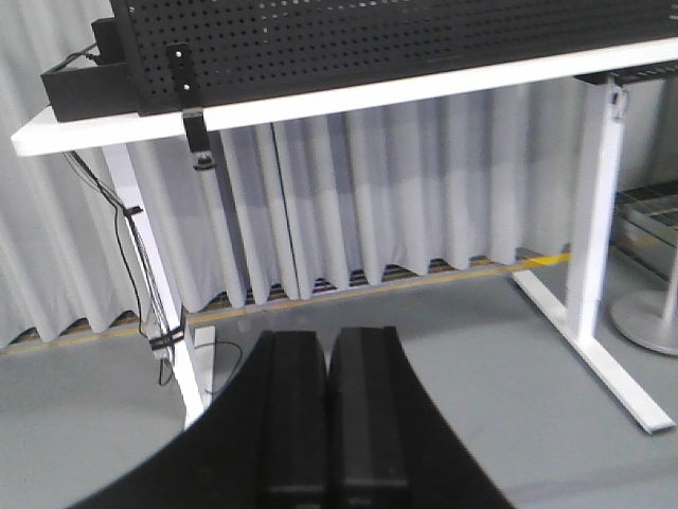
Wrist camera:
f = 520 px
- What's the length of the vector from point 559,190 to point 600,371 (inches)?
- Around 25.4 inches
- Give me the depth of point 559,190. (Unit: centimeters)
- Around 173.5 centimeters
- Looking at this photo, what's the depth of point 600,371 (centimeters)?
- Around 132.1 centimeters
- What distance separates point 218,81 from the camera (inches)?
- Around 30.6 inches
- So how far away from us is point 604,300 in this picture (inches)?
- Around 63.4 inches
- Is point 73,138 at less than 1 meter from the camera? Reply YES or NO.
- YES
